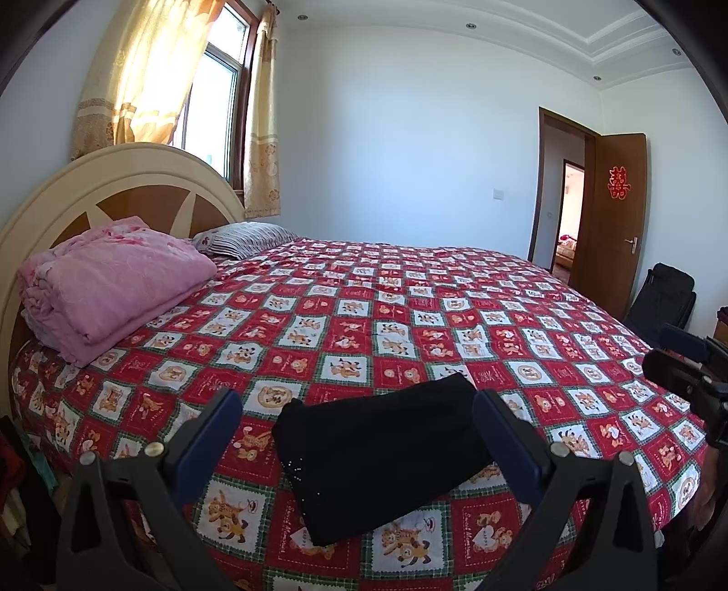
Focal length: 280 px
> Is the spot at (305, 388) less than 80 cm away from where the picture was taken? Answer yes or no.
Yes
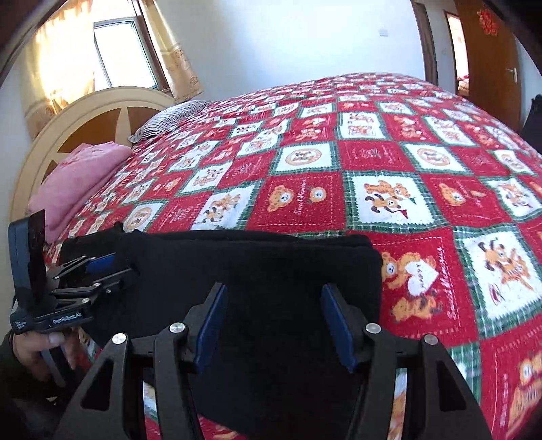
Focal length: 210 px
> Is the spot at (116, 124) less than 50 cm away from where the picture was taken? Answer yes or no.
No
